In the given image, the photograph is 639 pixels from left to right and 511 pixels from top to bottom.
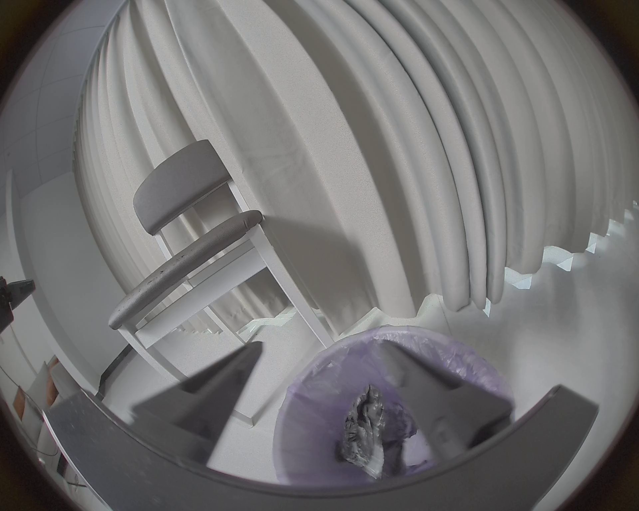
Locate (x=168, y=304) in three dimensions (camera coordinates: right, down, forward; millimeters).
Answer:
(-250, 81, 222)

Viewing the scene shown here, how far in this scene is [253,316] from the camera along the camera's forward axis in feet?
2.626

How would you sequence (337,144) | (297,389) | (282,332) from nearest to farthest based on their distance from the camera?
(297,389)
(337,144)
(282,332)

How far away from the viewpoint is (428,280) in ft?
1.411

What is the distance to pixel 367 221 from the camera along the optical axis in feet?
1.142

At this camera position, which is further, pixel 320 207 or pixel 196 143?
pixel 196 143

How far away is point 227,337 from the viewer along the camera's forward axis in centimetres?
80.7

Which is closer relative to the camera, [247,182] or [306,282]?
[247,182]

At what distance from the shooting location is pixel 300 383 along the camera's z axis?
0.613 ft

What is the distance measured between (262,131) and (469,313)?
67.7 cm

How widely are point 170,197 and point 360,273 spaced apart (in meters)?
0.673

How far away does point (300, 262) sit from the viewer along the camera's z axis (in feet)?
1.352

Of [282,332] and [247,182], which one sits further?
[282,332]

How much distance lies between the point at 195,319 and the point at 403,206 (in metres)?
1.254

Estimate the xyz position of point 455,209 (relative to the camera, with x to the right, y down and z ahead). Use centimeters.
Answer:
(25.1, -8.6, 25.8)

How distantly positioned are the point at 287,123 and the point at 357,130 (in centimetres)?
17.5

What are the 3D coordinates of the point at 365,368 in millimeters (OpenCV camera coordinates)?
(62, 150, 200)

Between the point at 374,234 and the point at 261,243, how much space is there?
0.752ft

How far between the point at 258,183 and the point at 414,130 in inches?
12.41

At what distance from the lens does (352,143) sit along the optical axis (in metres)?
0.266

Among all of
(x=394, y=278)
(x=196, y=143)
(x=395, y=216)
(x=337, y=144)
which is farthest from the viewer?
(x=196, y=143)

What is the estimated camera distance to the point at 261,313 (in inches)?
29.89

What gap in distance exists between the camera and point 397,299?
41.3 cm
